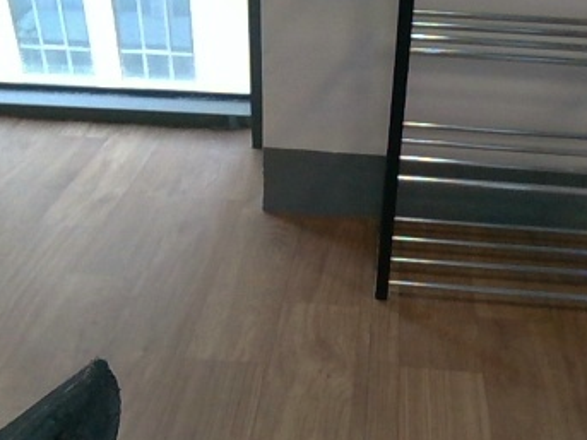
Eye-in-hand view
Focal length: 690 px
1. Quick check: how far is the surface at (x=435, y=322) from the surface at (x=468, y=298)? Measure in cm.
7.1 centimetres
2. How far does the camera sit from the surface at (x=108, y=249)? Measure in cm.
104.8 centimetres
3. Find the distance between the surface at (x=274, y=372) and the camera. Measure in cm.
81.5 centimetres
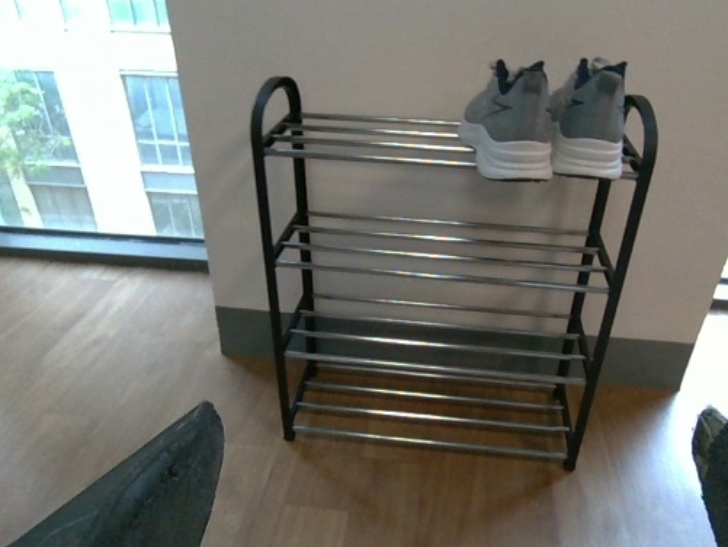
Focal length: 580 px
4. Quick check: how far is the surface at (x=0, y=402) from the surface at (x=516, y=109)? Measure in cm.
96.2 centimetres
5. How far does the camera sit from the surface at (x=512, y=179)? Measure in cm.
63.5 centimetres
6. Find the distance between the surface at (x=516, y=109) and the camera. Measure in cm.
61.2 centimetres
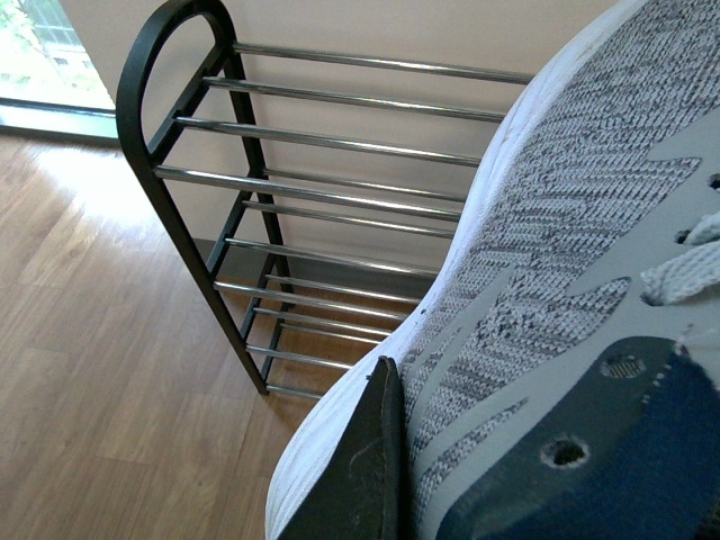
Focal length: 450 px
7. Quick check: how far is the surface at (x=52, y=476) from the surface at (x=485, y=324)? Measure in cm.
78.9 centimetres
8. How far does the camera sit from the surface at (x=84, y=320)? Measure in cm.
80.0 centimetres
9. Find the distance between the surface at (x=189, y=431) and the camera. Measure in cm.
68.2 centimetres
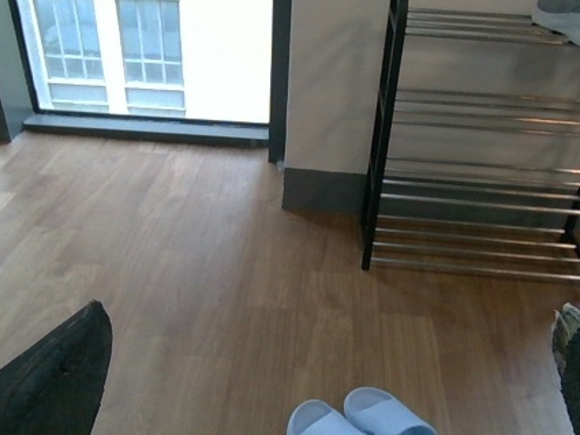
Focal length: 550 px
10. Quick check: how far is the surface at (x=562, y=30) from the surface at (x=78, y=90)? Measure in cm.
133.5 centimetres
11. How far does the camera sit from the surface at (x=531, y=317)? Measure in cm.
91.9 centimetres
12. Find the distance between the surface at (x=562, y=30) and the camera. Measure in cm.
83.2 centimetres
